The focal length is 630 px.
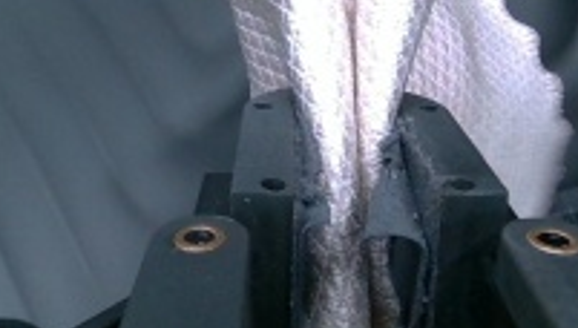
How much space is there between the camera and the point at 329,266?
86mm

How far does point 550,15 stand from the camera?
0.222m

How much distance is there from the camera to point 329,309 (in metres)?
0.087

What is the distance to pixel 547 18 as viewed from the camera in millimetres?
222

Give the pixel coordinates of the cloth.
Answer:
(355, 12)

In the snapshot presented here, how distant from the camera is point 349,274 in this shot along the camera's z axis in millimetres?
87
